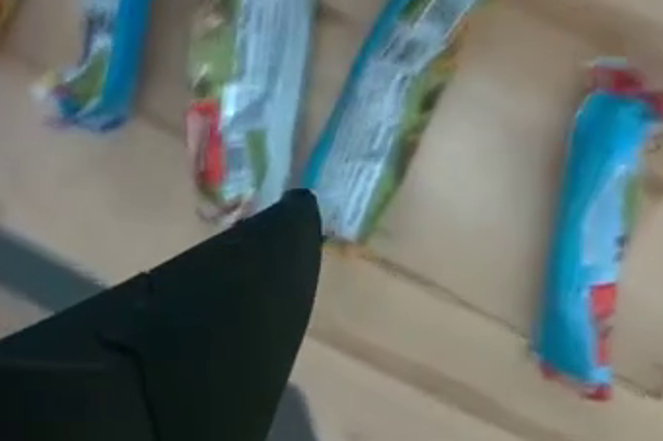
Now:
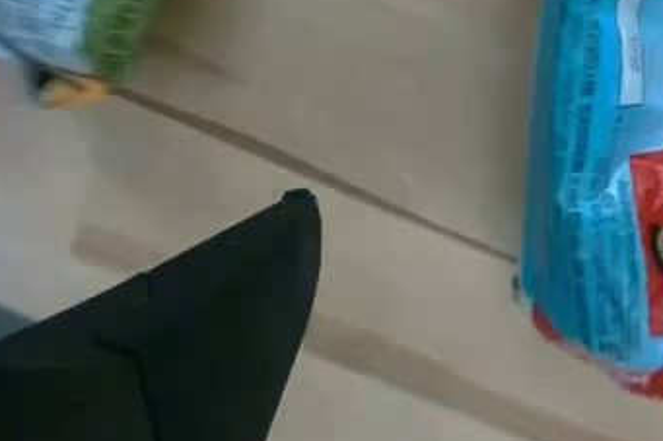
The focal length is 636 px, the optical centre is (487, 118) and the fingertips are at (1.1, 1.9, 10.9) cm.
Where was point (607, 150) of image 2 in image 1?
[579, 283]
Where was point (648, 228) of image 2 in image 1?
[596, 317]
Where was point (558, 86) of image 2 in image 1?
[560, 254]
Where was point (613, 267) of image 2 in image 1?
[581, 334]
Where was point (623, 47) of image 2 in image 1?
[585, 239]
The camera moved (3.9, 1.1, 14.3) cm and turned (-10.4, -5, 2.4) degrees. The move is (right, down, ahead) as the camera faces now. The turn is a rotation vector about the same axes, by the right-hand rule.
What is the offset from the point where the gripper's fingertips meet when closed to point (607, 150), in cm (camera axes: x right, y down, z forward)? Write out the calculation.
Match in image 1: (579, 283)
Lens distortion: small, but there's too little parallax to triangulate reliably
Estimated depth: about 9.9 cm
Right of the camera = (x - centre x) * depth / focal length = (607 - 487) * 9.9 / 636 = 1.9 cm
Down from the camera = (y - centre y) * depth / focal length = (150 - 118) * 9.9 / 636 = 0.5 cm
From the fingertips = (right, down, depth) - fingertips = (1.9, 0.5, 9.9) - (1.1, 1.9, 10.9) = (0.8, -1.4, -1.0) cm
Would closing now pinch that exact spot? maybe
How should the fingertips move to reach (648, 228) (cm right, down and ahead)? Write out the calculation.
Match in image 1: (596, 317)
Lens distortion: small
Without the rotation = (596, 317) rotated by (10.4, 5, -2.4) degrees = (655, 193)
Disparity in y = 193 - 228 = -35 px
Pixels from centre = 193 - 118 = 75 px
Depth = (focal length * move down - pixels from centre * move ahead) / disparity = (636 * 1.1 - 75 * 14.3) / (-35) = (699.6 - 1072.5) / (-35) = -372.9 / (-35) = 10.7 cm
Right of the camera = (x - centre x) * depth / focal length = (648 - 487) * 10.7 / 636 = 2.7 cm
Down from the camera = (y - centre y) * depth / focal length = (228 - 118) * 10.7 / 636 = 1.9 cm
From the fingertips = (right, down, depth) - fingertips = (2.7, 1.9, 10.7) - (1.1, 1.9, 10.9) = (1.6, 0.0, -0.2) cm
Would closing now pinch that exact spot? yes
